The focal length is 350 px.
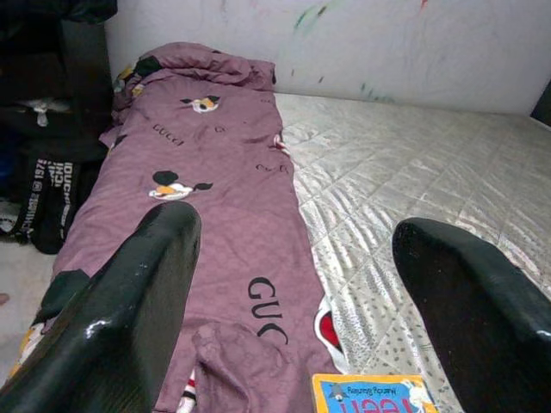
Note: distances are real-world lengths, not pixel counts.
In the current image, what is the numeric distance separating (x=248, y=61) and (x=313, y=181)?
63.6cm

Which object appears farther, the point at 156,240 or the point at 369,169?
the point at 369,169

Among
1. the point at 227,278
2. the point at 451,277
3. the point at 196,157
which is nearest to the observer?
the point at 451,277

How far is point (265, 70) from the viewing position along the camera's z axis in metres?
1.248

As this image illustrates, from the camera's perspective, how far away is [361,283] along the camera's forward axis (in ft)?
1.999

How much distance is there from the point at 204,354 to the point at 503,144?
1378 millimetres

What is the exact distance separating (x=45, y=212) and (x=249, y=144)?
647mm

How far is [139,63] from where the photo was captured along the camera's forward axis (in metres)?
1.199

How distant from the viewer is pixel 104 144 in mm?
1075

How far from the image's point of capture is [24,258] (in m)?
1.031

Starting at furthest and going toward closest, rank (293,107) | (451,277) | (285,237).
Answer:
1. (293,107)
2. (285,237)
3. (451,277)

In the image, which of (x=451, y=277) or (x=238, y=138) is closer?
(x=451, y=277)

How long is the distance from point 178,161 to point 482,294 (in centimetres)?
82.0

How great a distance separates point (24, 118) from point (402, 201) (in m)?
1.041

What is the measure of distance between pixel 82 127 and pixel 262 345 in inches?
35.90

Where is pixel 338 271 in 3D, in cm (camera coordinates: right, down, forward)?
(11.1, 11.7, 62.6)

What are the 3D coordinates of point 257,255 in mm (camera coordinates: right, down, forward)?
(-33, 85, 597)

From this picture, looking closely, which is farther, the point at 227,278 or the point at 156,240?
the point at 227,278

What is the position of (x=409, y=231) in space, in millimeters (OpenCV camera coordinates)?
(36, 7, 95)

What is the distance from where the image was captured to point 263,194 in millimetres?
758

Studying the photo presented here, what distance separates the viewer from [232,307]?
0.501 meters

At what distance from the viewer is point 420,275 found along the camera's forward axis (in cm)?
8.8

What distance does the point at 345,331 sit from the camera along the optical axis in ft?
1.718
